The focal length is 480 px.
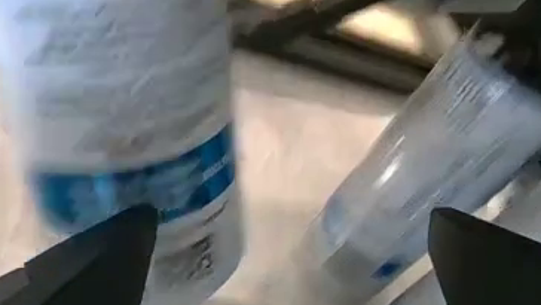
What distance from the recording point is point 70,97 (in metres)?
0.10

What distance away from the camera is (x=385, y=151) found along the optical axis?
22.1 centimetres

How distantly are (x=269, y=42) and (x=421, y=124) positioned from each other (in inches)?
9.90

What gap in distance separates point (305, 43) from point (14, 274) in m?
0.40

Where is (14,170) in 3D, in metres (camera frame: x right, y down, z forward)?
(-0.137, 0.009, 0.251)

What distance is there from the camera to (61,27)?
0.295 feet

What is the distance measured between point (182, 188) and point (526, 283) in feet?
0.24

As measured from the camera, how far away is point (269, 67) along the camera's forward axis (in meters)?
0.41

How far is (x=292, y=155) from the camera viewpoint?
349 mm

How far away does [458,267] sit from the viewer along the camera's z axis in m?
0.10

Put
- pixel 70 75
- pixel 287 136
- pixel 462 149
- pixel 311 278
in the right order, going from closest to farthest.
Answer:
pixel 70 75
pixel 462 149
pixel 311 278
pixel 287 136

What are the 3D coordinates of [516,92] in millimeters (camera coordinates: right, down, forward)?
(85, -21, 169)

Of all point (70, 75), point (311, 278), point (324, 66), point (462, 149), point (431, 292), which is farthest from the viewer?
point (324, 66)

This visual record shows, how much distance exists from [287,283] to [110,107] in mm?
199

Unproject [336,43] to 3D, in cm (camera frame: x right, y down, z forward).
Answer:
(6.2, -10.2, 45.4)

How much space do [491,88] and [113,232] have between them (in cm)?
14.3

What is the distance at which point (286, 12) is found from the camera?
43.1 cm

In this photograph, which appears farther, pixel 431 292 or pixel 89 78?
pixel 431 292

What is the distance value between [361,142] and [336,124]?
0.082ft

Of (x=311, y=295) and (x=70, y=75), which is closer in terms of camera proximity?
(x=70, y=75)

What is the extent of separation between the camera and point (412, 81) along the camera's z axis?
18.64 inches

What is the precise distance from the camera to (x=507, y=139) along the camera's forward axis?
17.9 centimetres

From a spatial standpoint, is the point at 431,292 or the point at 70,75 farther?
the point at 431,292
